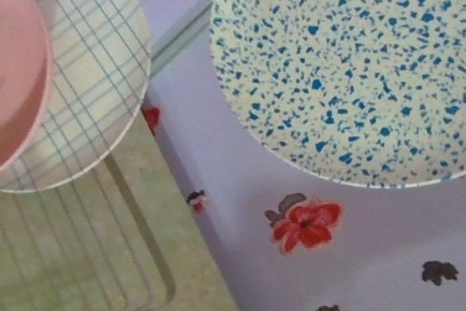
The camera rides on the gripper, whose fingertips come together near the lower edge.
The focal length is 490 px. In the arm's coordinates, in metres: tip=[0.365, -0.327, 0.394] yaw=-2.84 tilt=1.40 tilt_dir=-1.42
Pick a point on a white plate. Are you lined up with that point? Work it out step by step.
White plate: at (94, 16)
Going straight down, the gripper lands: below the picture
Offset right in the picture: about 0.033 m
Offset up in the picture: about 0.397 m
Picture right, in the arm's axes = (cos(yaw), sin(yaw)) = (cos(-2.84), sin(-2.84)) = (-0.955, -0.297)
Picture up, in the arm's axes = (-sin(yaw), cos(yaw)) = (0.297, -0.955)
Move = offset right * picture right + offset up * picture up = 0.033 * (-0.955, -0.297) + 0.397 * (0.297, -0.955) = (0.086, -0.389) m
New position = tip + move = (0.365, -0.327) + (0.086, -0.389) = (0.451, -0.716) m
Length of the move = sqrt(0.086^2 + (-0.389)^2) = 0.398 m
Lined up (within 0.02 m)? 0.398 >= 0.02, so no
